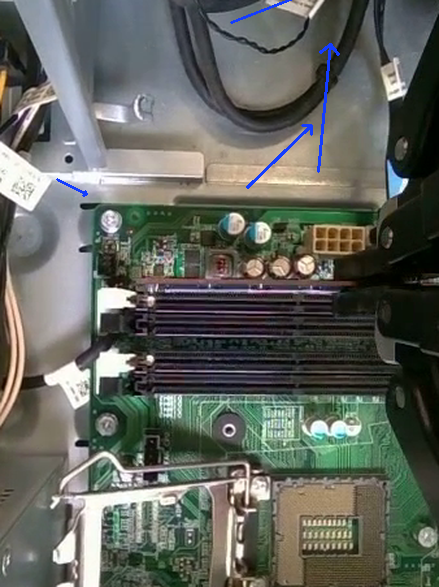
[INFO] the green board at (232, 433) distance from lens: 181 millimeters
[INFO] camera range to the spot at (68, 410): 184 millimeters
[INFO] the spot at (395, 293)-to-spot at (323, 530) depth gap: 64 millimeters
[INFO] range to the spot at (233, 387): 178 millimeters
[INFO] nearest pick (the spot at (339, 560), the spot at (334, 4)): the spot at (339, 560)
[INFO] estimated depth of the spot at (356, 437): 186 millimeters
